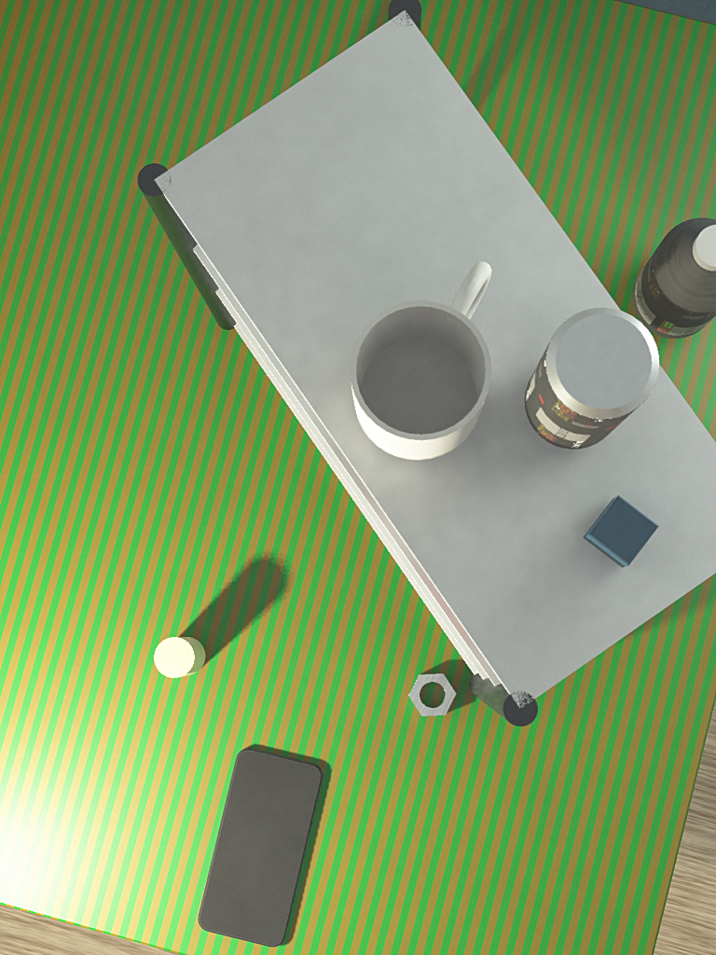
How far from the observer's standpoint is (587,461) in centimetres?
87.8

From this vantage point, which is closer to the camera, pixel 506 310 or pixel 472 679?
pixel 506 310

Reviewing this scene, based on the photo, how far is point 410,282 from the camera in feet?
2.920

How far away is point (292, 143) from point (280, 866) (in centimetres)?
60.2

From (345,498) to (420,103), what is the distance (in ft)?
1.465

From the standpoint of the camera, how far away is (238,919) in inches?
48.97

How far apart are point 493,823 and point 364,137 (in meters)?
0.592

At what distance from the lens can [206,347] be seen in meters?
1.296

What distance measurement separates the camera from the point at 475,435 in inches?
34.68

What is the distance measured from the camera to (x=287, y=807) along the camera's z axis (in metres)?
1.251

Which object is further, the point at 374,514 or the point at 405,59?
the point at 374,514

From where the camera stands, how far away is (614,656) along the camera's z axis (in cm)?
126.5

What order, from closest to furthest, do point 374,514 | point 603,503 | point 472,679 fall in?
point 603,503 < point 374,514 < point 472,679

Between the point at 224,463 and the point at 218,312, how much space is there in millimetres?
130

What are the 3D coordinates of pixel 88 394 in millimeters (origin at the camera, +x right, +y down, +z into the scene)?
(-218, -67, 1294)

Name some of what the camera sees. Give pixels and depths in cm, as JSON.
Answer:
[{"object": "cube", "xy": [621, 532], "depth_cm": 84.7}, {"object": "nut", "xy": [443, 705], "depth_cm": 124.7}]

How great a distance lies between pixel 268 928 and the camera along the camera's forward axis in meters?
1.243

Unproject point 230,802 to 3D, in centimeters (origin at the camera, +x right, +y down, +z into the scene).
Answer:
(-10.0, 25.4, 125.2)
